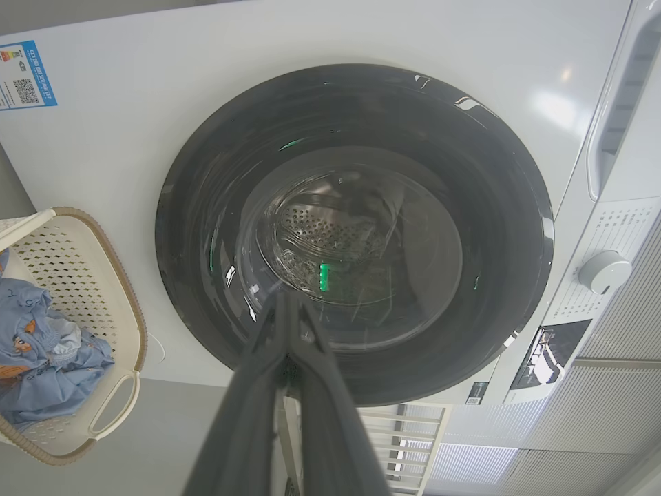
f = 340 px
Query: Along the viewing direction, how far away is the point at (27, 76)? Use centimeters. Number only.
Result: 32
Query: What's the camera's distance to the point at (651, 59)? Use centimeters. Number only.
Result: 31
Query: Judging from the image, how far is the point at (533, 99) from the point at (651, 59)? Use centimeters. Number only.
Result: 10
